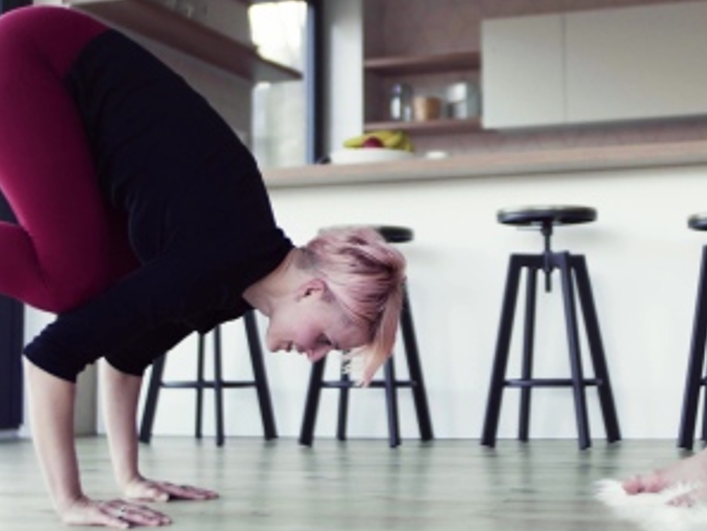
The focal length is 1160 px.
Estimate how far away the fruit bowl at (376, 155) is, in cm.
379.5
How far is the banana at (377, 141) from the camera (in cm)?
397.3
